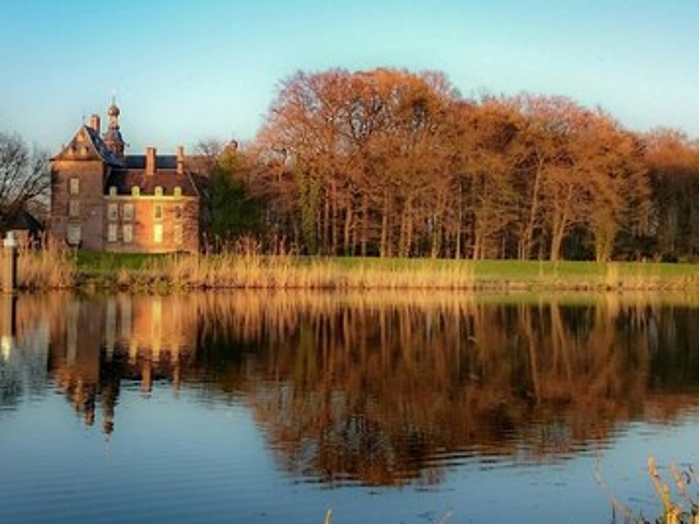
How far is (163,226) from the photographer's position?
66433mm

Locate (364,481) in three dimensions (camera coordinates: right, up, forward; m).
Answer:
(0.11, -1.62, 7.53)

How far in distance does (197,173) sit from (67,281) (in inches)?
1640

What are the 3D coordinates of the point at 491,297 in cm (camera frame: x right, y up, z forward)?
(463, -115, 3332)

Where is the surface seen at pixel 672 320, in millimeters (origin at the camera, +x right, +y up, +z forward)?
(7704, -1404, 24622)

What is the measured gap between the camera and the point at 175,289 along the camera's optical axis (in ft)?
95.7

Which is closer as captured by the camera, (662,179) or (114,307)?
(114,307)

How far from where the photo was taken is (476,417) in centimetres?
1039

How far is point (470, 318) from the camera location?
76.6 feet

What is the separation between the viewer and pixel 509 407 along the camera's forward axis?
11117 millimetres

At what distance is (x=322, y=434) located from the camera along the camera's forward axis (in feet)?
30.6

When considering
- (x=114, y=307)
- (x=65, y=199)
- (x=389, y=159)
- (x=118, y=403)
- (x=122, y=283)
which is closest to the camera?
(x=118, y=403)

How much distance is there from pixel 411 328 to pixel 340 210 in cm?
2829

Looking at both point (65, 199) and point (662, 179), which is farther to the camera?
point (65, 199)

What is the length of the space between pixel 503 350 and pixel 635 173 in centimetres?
3316

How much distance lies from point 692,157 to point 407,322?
38495 mm

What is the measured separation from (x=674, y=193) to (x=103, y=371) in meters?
47.1

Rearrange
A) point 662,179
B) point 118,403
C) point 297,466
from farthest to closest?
point 662,179, point 118,403, point 297,466

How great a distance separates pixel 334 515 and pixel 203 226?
2208 inches

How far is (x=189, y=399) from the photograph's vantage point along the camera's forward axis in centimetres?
1108

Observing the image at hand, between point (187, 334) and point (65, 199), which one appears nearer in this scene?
point (187, 334)

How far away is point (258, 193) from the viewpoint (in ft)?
146

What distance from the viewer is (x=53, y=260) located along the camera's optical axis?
2739 cm
